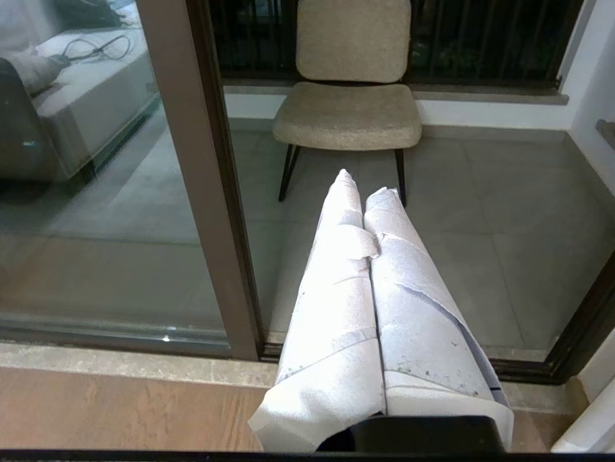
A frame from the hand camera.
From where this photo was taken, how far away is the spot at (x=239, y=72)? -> Depth: 2.4 metres.
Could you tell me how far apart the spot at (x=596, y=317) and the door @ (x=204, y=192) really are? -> About 1.0 metres, straight-line.
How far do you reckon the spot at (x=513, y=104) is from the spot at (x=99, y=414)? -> 2.3 metres or so.
